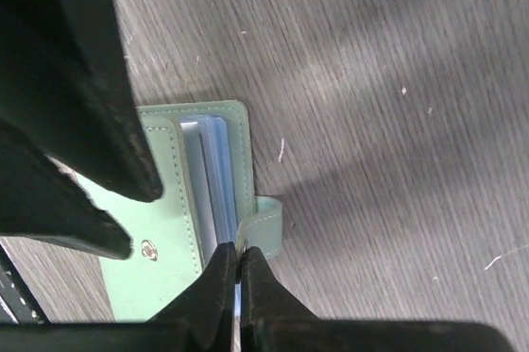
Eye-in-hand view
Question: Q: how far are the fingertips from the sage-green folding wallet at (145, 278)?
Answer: 0.054 meters away.

